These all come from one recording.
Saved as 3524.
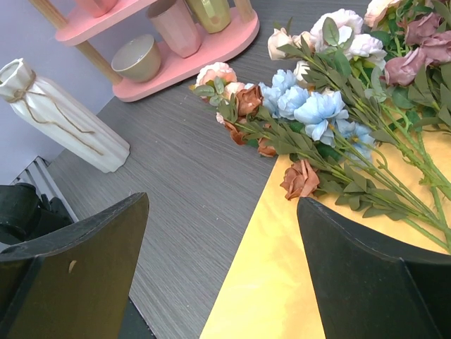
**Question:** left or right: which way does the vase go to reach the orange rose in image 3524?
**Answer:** Right.

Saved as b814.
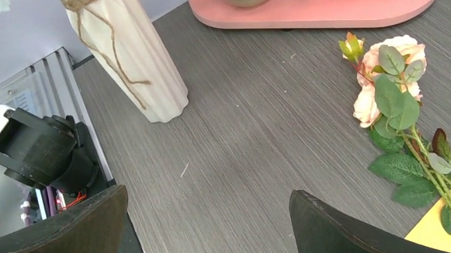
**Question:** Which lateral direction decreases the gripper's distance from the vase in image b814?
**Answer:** Left.

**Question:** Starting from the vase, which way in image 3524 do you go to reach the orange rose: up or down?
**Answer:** Down.

